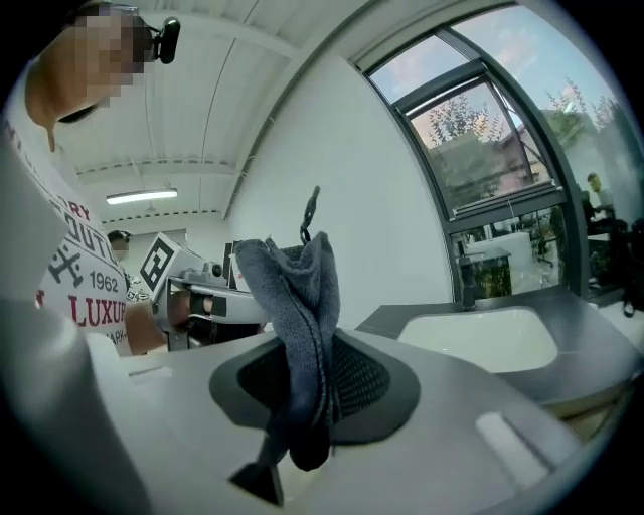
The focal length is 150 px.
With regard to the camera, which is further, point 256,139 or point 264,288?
point 256,139

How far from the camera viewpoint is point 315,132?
39.17 inches

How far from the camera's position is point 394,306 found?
0.70 metres

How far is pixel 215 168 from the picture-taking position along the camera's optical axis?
1971 mm

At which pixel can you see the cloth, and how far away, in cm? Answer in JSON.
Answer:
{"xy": [293, 301], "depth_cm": 8.1}

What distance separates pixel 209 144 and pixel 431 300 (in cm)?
293.7

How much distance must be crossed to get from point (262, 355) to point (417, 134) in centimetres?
121.1

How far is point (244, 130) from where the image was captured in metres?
1.58

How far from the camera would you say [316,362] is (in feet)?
0.26

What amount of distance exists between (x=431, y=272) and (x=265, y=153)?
202.6 cm

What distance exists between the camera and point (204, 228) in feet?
10.67

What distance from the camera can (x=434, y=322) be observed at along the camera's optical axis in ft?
1.50

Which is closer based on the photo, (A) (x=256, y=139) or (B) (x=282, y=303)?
(B) (x=282, y=303)

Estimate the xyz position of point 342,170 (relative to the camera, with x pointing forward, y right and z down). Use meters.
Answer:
(0.888, 0.150, -0.540)

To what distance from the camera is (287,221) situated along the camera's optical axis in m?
1.41

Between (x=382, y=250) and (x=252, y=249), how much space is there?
2.574ft

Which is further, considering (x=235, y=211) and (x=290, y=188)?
(x=235, y=211)

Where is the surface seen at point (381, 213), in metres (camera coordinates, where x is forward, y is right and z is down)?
(0.747, 0.328, -0.217)
